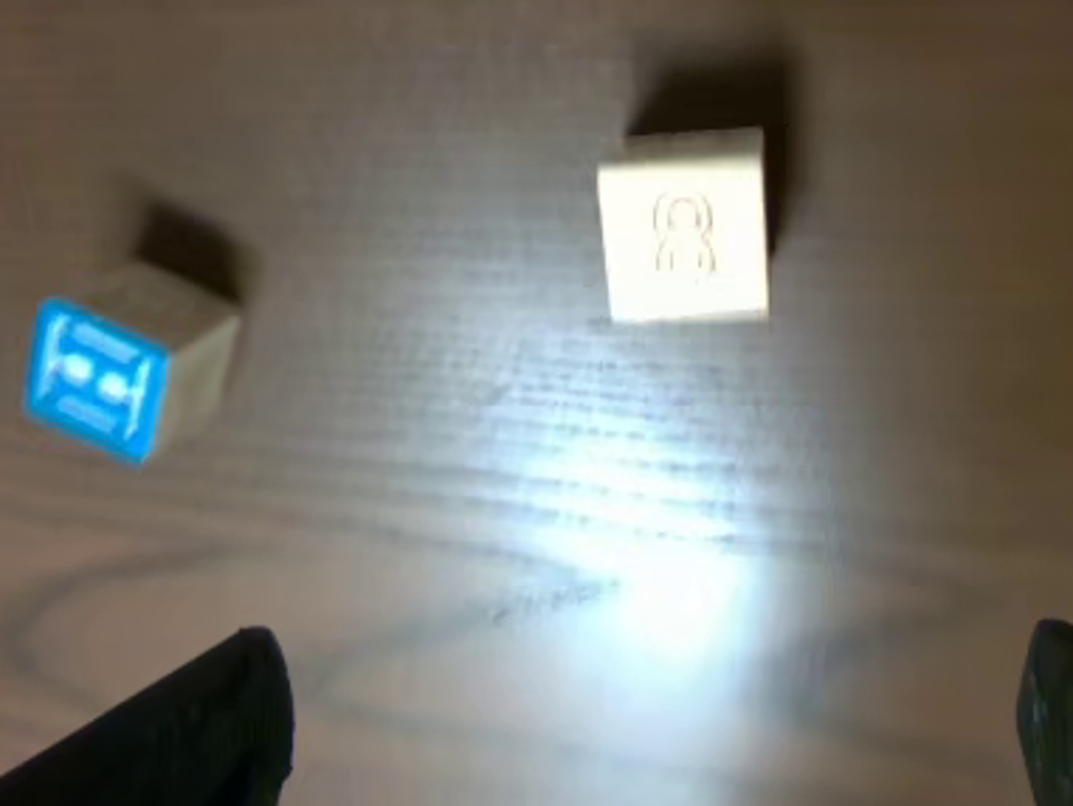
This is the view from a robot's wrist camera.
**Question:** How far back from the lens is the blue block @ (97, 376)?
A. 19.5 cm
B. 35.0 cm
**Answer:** A

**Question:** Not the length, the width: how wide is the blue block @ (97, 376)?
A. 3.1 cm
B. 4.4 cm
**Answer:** A

